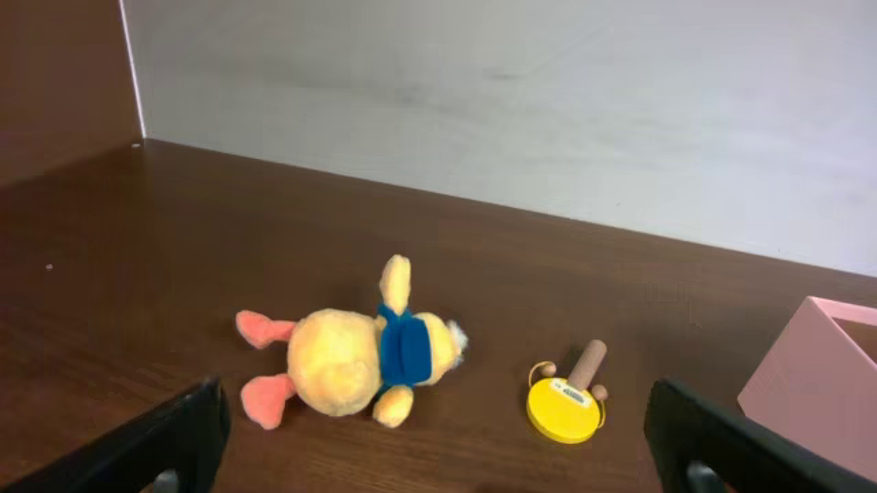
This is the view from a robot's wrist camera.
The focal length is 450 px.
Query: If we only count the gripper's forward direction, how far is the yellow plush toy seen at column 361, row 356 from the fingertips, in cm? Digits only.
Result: 14.3
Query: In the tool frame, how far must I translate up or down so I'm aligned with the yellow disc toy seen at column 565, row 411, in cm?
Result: 16.7 down
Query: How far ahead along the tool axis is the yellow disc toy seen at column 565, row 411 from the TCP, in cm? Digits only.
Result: 15.8
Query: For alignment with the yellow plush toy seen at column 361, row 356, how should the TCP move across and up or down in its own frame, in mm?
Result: 48 left; 107 down
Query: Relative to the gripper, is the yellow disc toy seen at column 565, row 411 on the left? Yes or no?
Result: no
